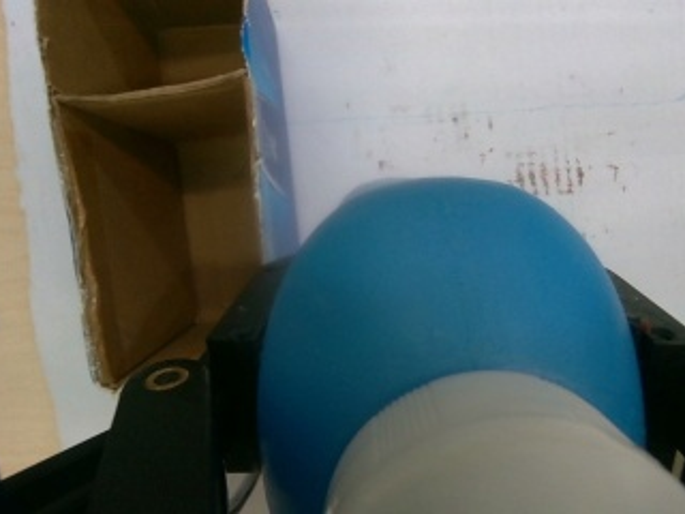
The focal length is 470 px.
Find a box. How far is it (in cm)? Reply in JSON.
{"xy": [178, 225], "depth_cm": 37.8}
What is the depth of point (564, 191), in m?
0.422
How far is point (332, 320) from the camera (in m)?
0.072
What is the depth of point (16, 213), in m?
0.400
